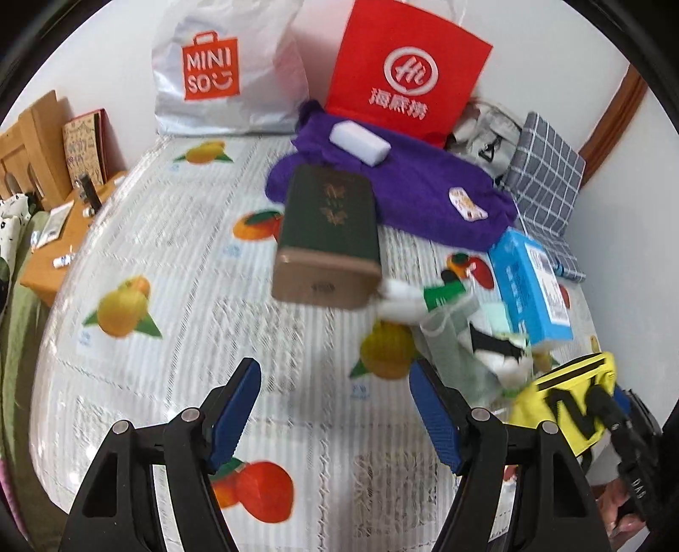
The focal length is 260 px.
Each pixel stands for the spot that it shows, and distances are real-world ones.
The distance of point (178, 207) from point (125, 239) is about 2.8 inches.
The distance of point (325, 409) from point (458, 137) is about 19.9 inches.
The distance of point (188, 151) from point (445, 455) is about 16.8 inches.
The z-distance from the camera to point (325, 409) is 7.4 inches.
Point (156, 373) appears at a camera distance of 6.5 inches.
The distance between the lens and point (188, 151) is 11.6 inches.
Along the camera's viewing axis, point (445, 455) is 2.7 inches out.
